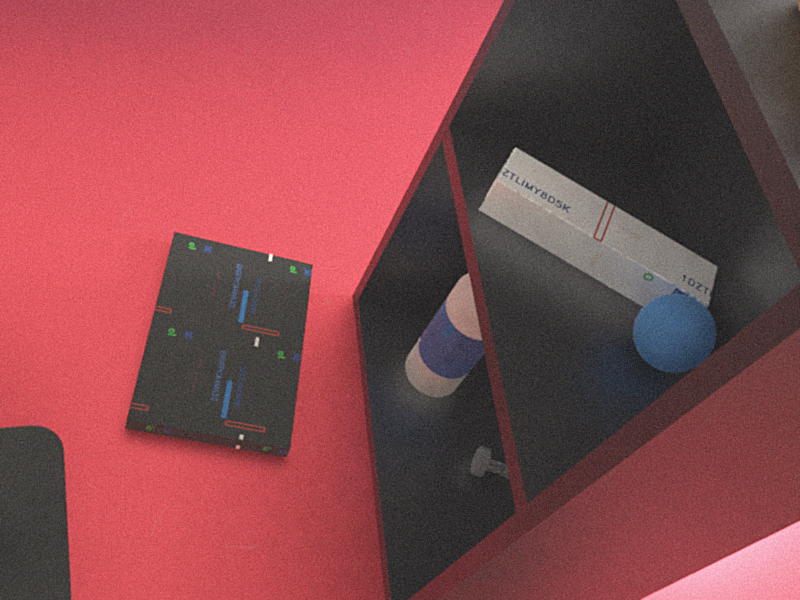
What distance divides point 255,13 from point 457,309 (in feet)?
1.926

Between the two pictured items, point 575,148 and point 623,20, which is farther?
point 575,148

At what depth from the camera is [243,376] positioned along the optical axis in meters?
0.800

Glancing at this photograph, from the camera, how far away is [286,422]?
31.04 inches

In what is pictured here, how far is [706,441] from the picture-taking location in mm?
424

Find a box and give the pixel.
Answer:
(224, 347)

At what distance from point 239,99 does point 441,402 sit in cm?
45.3

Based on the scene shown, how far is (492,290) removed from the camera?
0.612 metres

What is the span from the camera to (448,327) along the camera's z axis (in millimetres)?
782

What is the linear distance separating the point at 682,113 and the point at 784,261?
0.175 meters

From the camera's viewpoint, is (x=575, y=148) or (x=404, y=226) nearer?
(x=575, y=148)

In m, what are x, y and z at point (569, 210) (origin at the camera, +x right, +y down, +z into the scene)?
(0.127, -0.067, 0.634)

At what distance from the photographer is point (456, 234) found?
82.3cm

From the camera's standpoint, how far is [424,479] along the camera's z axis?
2.651 feet

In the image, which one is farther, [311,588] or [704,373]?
[311,588]

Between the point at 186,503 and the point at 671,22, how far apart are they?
55.7cm

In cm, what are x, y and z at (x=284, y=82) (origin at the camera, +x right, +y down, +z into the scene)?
(-14.6, -27.6, 107.1)

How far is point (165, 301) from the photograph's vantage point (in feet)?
2.680
